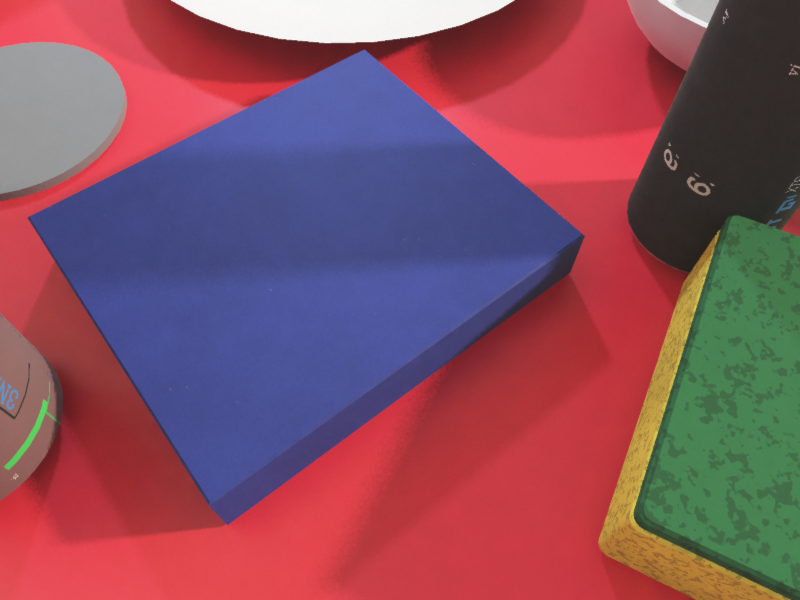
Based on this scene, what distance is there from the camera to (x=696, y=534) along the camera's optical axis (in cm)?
15.7

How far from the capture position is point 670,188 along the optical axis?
22.2 cm

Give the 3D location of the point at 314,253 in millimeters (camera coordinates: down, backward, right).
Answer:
(-16, -221, -29)

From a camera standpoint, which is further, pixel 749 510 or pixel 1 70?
pixel 1 70

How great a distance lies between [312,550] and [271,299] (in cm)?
7.8

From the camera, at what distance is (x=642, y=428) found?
200 mm

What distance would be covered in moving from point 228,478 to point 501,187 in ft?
0.45

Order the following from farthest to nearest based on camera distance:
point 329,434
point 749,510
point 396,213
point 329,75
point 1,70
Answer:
1. point 1,70
2. point 329,75
3. point 396,213
4. point 329,434
5. point 749,510

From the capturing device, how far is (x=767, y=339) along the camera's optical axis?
186 mm

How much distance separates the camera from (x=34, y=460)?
19.8 centimetres

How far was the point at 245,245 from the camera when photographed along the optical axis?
223mm

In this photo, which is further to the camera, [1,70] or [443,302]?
[1,70]

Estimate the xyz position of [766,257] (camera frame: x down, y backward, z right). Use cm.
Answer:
(-1.3, -20.1, 11.3)

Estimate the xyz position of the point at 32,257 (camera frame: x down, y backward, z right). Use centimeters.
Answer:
(-1.6, -25.0, -14.1)

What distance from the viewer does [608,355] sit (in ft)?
0.75

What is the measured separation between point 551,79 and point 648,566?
0.709 ft

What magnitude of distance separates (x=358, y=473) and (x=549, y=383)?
71mm

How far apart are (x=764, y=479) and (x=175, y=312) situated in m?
0.17

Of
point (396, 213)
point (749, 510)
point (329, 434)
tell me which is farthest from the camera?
point (396, 213)

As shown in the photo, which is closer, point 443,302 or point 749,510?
point 749,510

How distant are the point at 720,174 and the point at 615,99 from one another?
109mm

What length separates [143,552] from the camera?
0.633 feet

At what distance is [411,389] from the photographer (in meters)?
0.22
